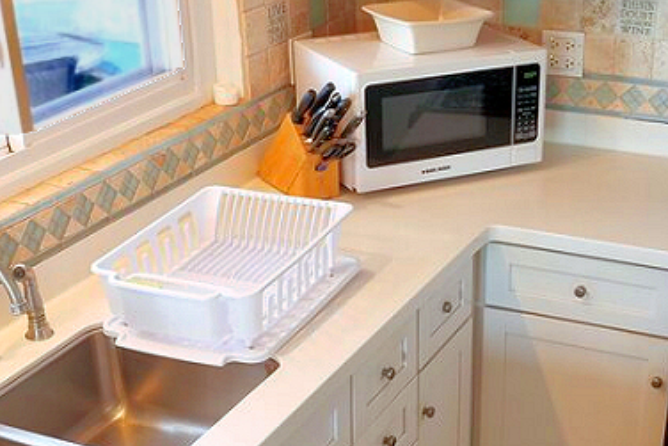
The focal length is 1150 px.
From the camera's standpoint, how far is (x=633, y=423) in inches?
97.2

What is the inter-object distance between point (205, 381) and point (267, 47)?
0.98 m

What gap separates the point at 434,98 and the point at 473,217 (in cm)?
28

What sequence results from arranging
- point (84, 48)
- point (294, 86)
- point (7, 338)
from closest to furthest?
point (7, 338), point (84, 48), point (294, 86)

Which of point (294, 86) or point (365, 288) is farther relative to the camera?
point (294, 86)

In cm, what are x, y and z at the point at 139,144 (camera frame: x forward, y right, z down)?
(237, -39, -15)

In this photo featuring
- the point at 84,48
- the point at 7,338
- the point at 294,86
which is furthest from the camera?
the point at 294,86

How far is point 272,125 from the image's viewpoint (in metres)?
2.74

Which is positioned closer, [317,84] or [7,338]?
[7,338]

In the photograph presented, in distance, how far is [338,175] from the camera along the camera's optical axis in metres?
2.60

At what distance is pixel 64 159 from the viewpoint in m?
2.25

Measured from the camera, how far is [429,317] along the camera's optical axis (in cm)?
227

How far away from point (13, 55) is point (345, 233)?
732mm

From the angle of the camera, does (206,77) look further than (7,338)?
Yes

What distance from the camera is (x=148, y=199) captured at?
2.36 m

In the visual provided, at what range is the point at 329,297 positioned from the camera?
2091 mm

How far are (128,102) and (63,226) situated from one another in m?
0.37

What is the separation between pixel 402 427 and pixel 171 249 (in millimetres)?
565

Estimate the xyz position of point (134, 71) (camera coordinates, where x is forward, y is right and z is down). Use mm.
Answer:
(2502, -416, -314)

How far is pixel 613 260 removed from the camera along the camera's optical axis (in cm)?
234

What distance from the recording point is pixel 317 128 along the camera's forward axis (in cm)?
250

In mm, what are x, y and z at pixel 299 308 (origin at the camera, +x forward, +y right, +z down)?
(2045, -60, 152)

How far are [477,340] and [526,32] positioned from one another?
818 millimetres
